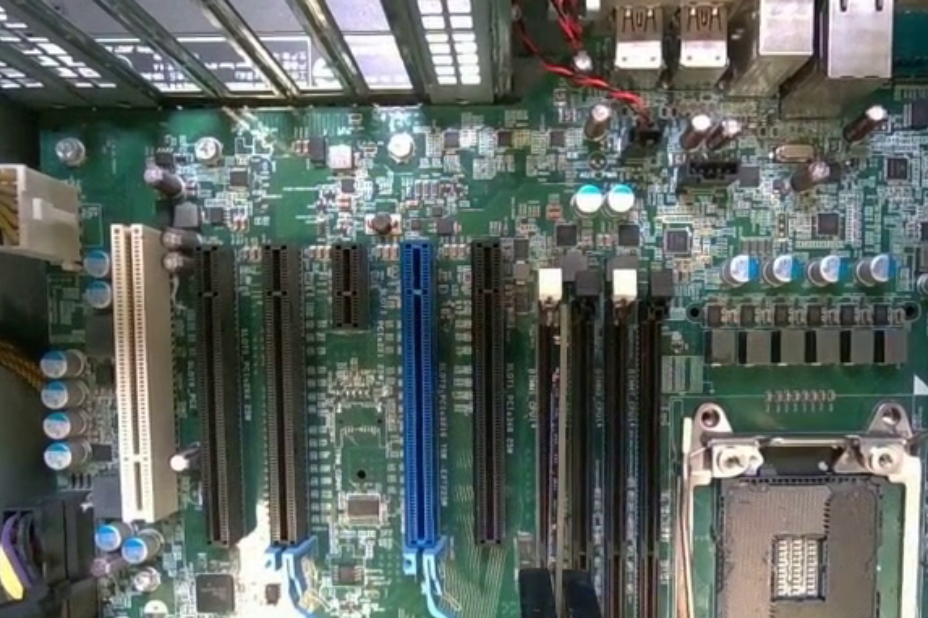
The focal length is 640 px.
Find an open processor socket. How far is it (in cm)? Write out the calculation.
Pixel: (799, 568)
Endpoints: (681, 529), (919, 535)
Span in the image = sqrt((919 - 681)^2 + (535 - 529)^2) = 238 px
Physical span ≈ 7.5 cm
Distance = focal length * physical span / span in the image = 640 * 7.5 / 238 = 20.2 cm
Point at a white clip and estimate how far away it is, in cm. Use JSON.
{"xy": [551, 283], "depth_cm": 17.6}
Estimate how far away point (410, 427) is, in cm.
18.8
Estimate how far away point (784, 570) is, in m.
0.20
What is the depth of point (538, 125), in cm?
19.1
